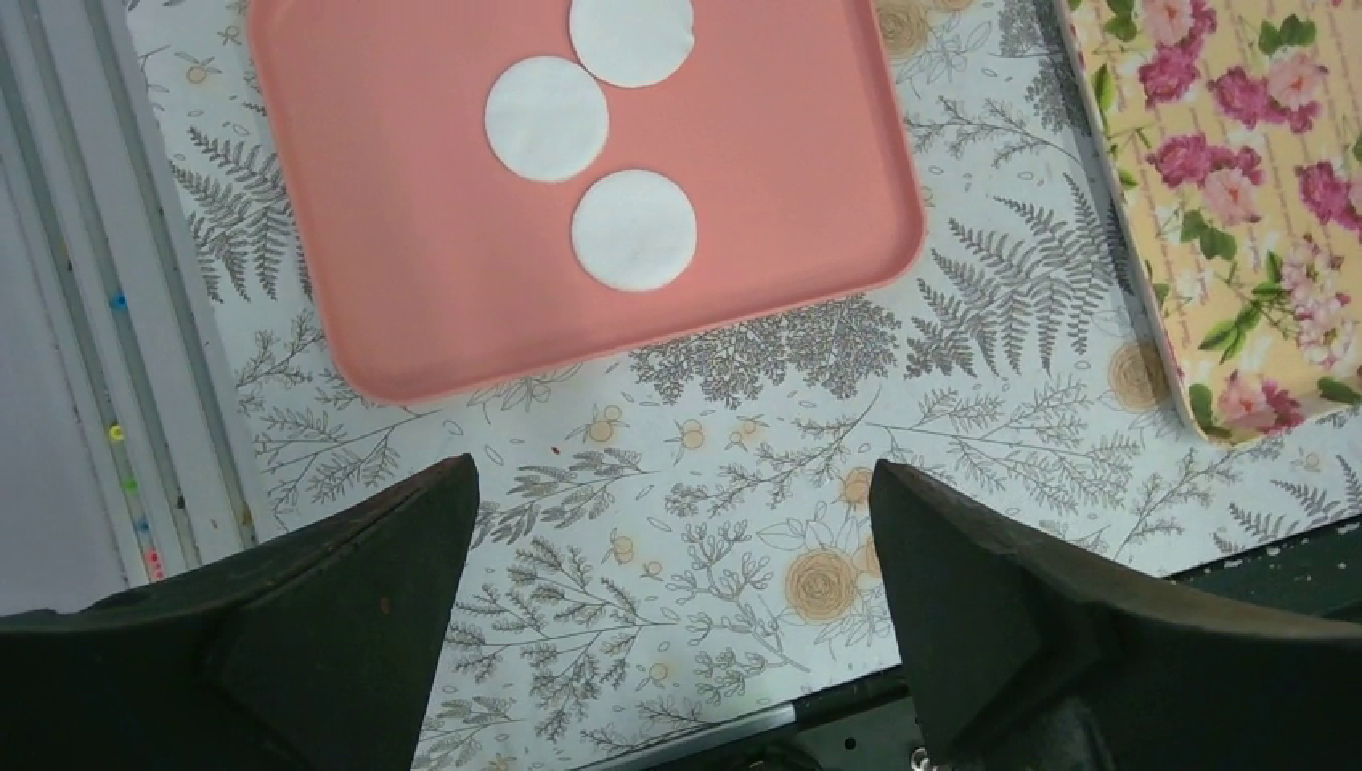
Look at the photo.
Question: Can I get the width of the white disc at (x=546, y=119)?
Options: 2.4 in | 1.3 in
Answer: 2.4 in

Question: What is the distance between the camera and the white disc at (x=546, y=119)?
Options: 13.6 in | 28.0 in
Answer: 13.6 in

